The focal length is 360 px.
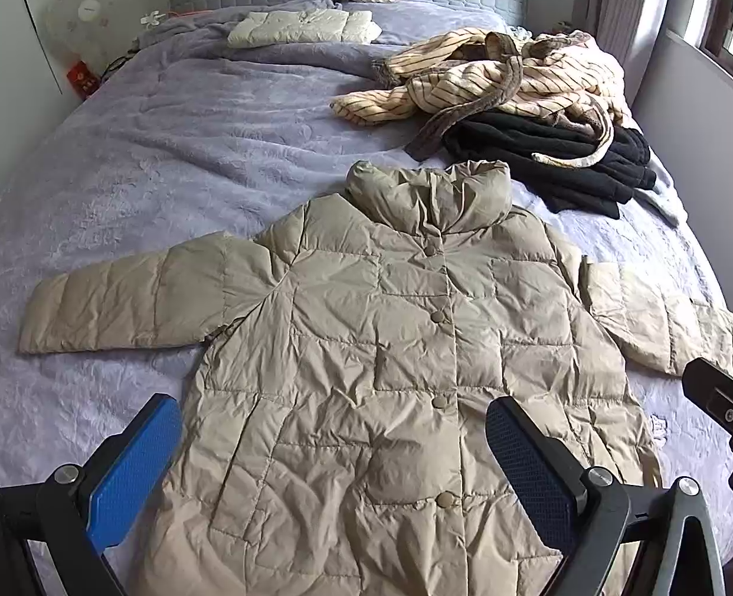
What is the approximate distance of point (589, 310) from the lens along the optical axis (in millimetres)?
423

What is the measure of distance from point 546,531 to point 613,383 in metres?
0.406

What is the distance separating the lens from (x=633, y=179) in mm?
561

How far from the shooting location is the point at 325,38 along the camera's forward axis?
0.877m

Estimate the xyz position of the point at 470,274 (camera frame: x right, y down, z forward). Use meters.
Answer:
(0.136, -0.029, 0.464)

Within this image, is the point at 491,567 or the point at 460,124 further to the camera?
the point at 460,124

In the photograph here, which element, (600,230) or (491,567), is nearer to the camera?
(491,567)

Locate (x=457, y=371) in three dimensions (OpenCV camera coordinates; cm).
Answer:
(10.0, 8.0, 38.4)

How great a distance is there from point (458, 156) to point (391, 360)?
406 millimetres

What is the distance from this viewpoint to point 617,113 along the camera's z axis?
0.618m

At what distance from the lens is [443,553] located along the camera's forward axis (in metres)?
0.251

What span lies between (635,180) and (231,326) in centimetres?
77.4

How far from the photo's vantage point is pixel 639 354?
389 mm

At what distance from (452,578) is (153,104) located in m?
1.216

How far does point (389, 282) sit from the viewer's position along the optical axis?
0.454 meters

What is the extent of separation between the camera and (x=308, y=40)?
34.72 inches

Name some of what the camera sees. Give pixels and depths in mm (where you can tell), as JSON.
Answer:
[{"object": "beige puffer jacket", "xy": [387, 374], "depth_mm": 380}, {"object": "folded white jacket", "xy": [304, 28], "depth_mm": 890}, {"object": "wide bed", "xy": [104, 173], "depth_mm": 638}, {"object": "striped cream garment", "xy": [493, 72], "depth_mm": 540}, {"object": "folded black garment", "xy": [551, 175], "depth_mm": 554}, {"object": "fan", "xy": [83, 16]}]

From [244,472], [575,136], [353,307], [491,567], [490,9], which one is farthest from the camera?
[490,9]
